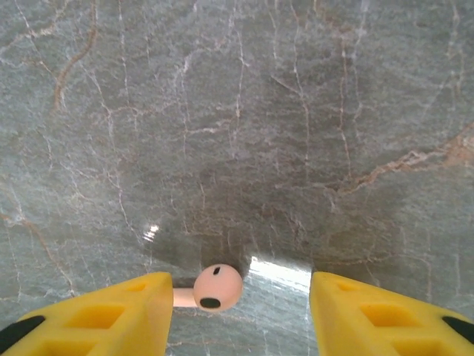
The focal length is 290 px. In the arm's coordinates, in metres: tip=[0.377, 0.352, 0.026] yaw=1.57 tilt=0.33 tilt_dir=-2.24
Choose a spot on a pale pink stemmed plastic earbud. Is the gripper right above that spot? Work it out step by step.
Pale pink stemmed plastic earbud: pixel (218, 289)
Spot straight below the gripper: (241, 284)
Gap right in the picture: about -0.005 m
Gap up in the picture: about 0.003 m
Picture right, in the arm's axes = (cos(yaw), sin(yaw)) = (cos(1.57), sin(1.57)) = (0.001, 1.000)
Picture up, in the arm's axes = (-sin(yaw), cos(yaw)) = (-1.000, 0.001)
Move = gap right * picture right + gap up * picture up = -0.005 * (0.001, 1.000) + 0.003 * (-1.000, 0.001) = (-0.003, -0.005) m
New position = tip + move = (0.377, 0.352) + (-0.003, -0.005) = (0.374, 0.347) m
Distance to move = sqrt((-0.003)^2 + (-0.005)^2) = 0.006 m
Lined up (within 0.02 m)? 0.006 < 0.02, so yes
